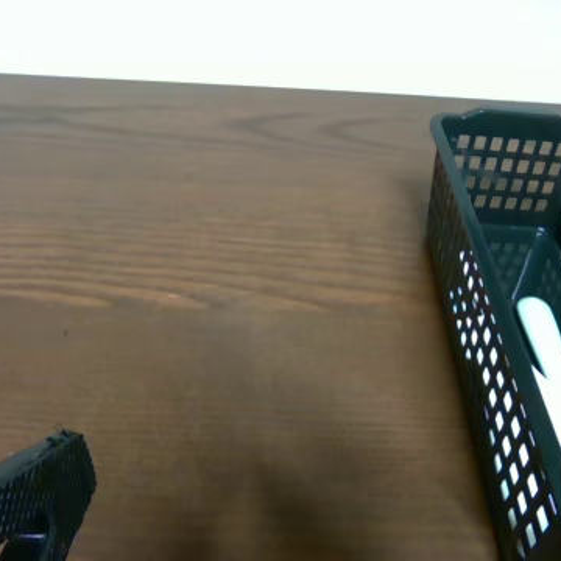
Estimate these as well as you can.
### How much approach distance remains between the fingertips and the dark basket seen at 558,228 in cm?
28.8 cm

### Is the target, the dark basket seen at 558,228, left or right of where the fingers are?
Right

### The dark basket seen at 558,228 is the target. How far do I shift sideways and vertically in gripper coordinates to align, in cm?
Right 18.0 cm, down 5.9 cm

